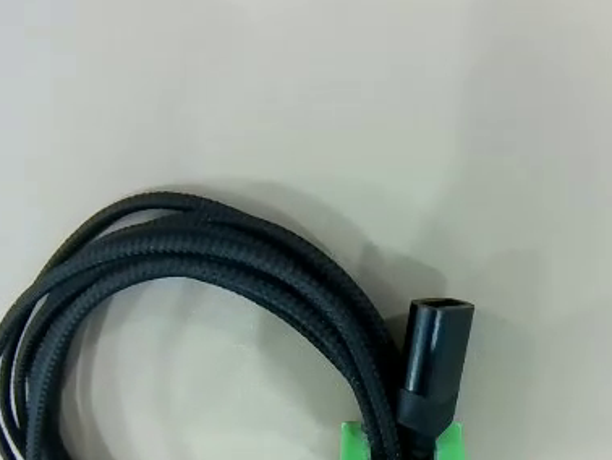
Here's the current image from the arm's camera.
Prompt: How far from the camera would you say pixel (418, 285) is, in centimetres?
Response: 14.5 centimetres

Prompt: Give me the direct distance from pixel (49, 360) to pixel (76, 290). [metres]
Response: 0.025 metres

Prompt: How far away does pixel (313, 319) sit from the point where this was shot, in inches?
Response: 5.3 inches

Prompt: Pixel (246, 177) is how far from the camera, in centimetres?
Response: 14.8 centimetres

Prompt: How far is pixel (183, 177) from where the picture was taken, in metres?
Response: 0.151 metres

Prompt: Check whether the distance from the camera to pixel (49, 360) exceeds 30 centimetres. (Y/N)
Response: N

